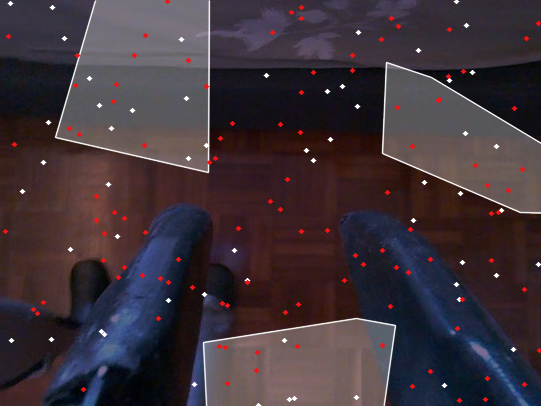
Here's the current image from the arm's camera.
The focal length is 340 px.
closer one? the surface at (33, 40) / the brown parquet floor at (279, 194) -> the surface at (33, 40)
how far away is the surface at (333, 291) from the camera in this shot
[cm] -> ~67.6 centimeters
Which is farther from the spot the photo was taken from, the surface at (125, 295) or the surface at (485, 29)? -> the surface at (485, 29)
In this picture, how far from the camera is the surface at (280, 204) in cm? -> ~68.7 centimeters
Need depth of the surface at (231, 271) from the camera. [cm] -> ~67.2 centimeters
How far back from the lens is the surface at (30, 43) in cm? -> ~36.3 centimeters
